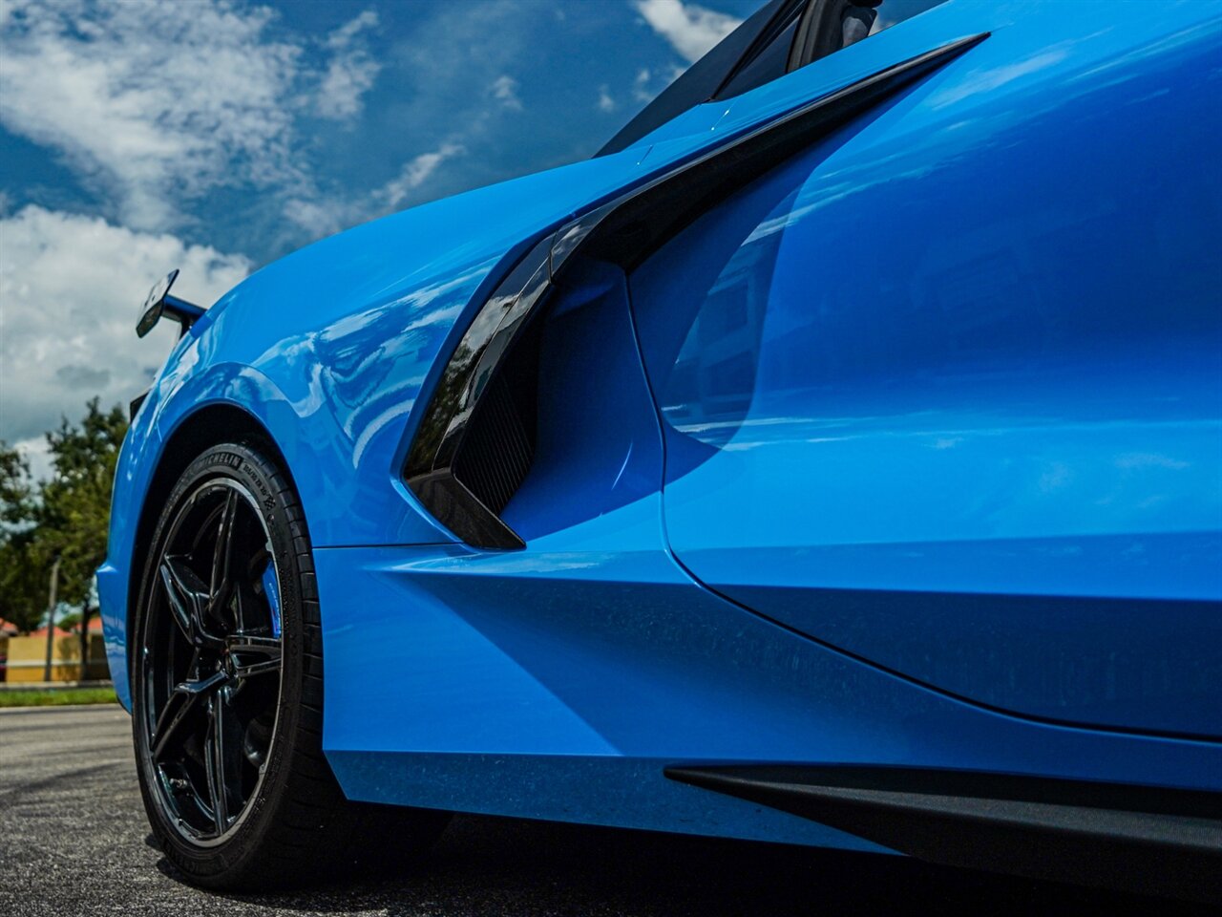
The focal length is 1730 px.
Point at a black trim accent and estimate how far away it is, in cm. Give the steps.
Location: (623, 248)
Opposite edges: (409, 483), (985, 33)
Size in pixels = √((985 - 409)² + (483 - 33)²) = 731 px
Actual size ≈ 94.3 cm
Distance = focal length × actual size / size in pixels = 1730 × 94.3 / 731 = 223.2 cm
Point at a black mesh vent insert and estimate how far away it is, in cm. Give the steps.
Location: (504, 429)
Opposite edges: (481, 502), (536, 322)
Size in pixels = √((536 - 481)² + (502 - 322)²) = 188 px
Actual size ≈ 24.9 cm
Distance = focal length × actual size / size in pixels = 1730 × 24.9 / 188 = 229.1 cm
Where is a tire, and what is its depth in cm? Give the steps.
Location: (242, 690)
Opposite edges: (201, 455), (279, 885)
Size in pixels = √((279 - 201)² + (885 - 455)²) = 437 px
Actual size ≈ 65.3 cm
Distance = focal length × actual size / size in pixels = 1730 × 65.3 / 437 = 258.5 cm
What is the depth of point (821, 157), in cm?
212.2
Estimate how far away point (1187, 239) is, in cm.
186.6
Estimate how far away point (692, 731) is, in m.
2.04
